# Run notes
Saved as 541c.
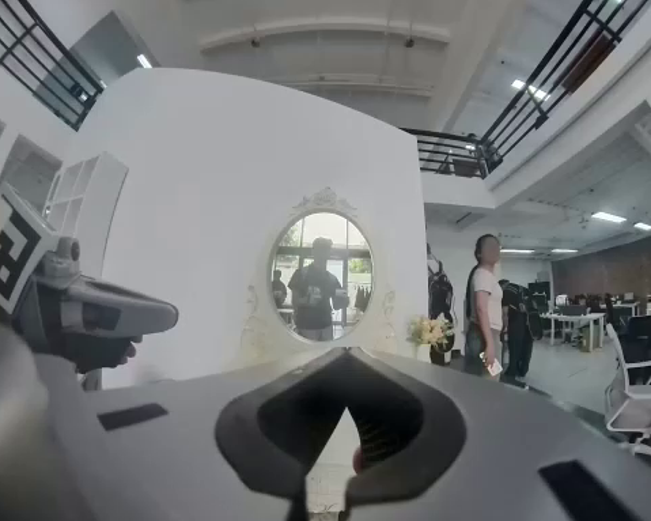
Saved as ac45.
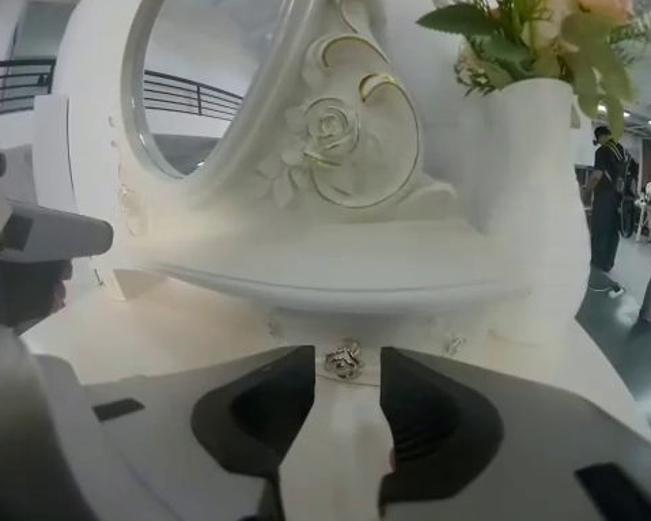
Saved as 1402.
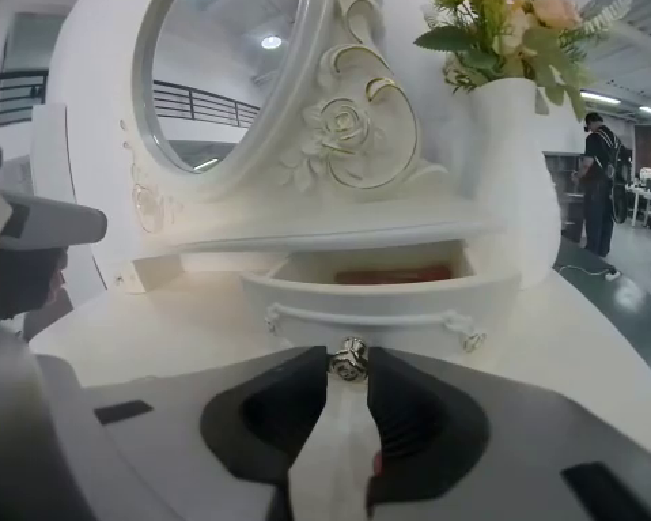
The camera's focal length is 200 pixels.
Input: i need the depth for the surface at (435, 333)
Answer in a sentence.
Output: Relative to the camera, the surface at (435, 333) sits at a depth of 10.2 cm.
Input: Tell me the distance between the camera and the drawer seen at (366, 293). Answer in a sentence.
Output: In camera coordinates, the drawer seen at (366, 293) has a depth of 10.5 cm.
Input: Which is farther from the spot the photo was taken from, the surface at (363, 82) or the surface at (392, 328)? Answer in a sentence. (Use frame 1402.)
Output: As for the surface at (363, 82) and the surface at (392, 328), the farther away is the surface at (363, 82).
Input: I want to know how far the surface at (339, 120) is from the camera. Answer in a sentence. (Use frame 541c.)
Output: The camera sees the surface at (339, 120) at a depth of 98.8 cm.
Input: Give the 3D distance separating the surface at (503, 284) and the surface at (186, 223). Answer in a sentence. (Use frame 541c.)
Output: The vector from the surface at (503, 284) to the surface at (186, 223) has a length of 385.8 cm.
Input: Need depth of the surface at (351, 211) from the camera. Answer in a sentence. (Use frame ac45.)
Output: The distance from the camera to the surface at (351, 211) is 20.8 cm.
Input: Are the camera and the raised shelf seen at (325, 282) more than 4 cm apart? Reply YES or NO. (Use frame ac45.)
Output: YES.
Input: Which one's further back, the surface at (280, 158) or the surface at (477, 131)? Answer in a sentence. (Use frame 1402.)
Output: Of the pair the surface at (280, 158) and the surface at (477, 131), the one farther out is the surface at (280, 158).
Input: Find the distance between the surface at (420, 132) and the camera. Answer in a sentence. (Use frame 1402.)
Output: Relative to the camera, the surface at (420, 132) sits at a depth of 18.8 cm.
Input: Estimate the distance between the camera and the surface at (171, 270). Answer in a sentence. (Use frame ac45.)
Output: The range from the camera to the surface at (171, 270) is 17.3 cm.
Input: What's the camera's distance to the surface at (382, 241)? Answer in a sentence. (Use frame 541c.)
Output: Seen from the camera, the surface at (382, 241) lies at a depth of 85.7 cm.
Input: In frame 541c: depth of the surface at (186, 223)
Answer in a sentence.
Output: Along the camera's viewing axis, the surface at (186, 223) is 87.5 cm out.
